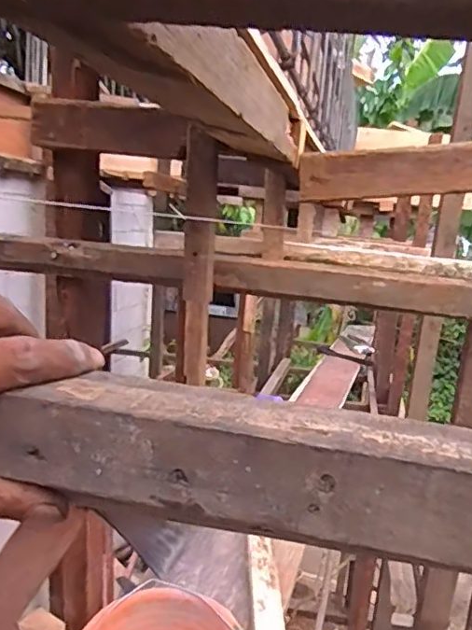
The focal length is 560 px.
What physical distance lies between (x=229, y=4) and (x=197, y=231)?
64.7 centimetres

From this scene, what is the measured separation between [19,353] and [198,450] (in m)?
0.081

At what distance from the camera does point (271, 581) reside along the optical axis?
117.2 cm

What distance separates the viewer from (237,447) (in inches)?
8.30

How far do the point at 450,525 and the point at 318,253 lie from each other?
1.355 metres

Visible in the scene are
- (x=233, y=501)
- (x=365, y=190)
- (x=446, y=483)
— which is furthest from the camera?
(x=365, y=190)

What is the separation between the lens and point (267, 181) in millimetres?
1477

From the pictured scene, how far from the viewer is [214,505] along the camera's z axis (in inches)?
8.54

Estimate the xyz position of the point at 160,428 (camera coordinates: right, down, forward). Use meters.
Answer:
(-0.028, 0.044, 0.218)

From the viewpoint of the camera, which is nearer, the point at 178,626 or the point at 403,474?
the point at 403,474

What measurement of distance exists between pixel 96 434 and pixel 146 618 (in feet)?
2.781

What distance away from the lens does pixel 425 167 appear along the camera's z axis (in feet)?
2.649

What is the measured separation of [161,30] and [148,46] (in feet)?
0.038

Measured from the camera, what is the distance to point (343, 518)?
204 millimetres

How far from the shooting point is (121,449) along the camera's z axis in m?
0.224

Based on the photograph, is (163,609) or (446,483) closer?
(446,483)

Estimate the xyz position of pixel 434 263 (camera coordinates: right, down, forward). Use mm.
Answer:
(532, -135, 1460)

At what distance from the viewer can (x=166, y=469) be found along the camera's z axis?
221 millimetres

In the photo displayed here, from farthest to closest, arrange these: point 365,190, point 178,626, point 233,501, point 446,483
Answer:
point 178,626 → point 365,190 → point 233,501 → point 446,483

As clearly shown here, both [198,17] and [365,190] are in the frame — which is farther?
[365,190]

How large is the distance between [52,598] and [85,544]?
0.388 feet

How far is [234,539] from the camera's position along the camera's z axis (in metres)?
1.332

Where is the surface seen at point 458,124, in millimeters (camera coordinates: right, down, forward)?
(581, -493, 1433)
